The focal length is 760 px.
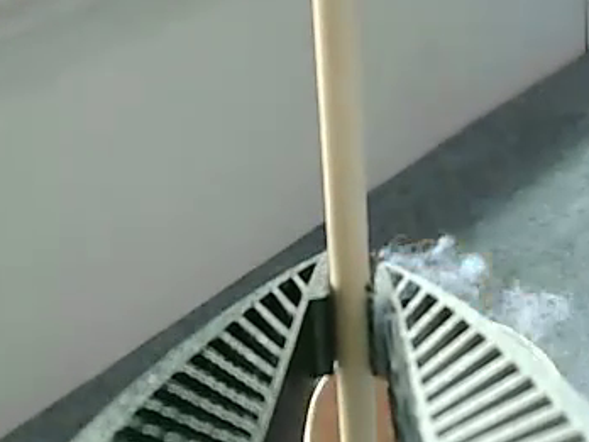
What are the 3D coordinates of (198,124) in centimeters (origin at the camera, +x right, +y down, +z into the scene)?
(-6.2, -6.3, 50.6)

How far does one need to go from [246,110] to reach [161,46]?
0.08 m

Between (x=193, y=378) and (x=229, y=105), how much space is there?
1.377ft

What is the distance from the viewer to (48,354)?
514 mm

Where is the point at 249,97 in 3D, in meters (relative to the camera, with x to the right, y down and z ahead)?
(-0.030, -0.084, 0.519)

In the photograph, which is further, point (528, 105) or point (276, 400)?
point (528, 105)

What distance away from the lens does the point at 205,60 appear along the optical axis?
489 mm

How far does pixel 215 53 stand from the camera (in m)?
0.49

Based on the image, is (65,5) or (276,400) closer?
(276,400)

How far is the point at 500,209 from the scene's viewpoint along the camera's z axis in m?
0.56

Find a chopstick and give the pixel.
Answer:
(332,5)

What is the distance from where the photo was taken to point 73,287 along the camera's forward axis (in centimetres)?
50.4

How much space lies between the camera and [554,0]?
656mm

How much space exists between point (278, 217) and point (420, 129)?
0.14m

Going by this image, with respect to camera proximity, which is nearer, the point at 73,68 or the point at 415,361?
the point at 415,361

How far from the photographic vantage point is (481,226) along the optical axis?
1.804ft

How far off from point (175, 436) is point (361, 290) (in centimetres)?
4.7

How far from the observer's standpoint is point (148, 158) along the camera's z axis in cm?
49.6
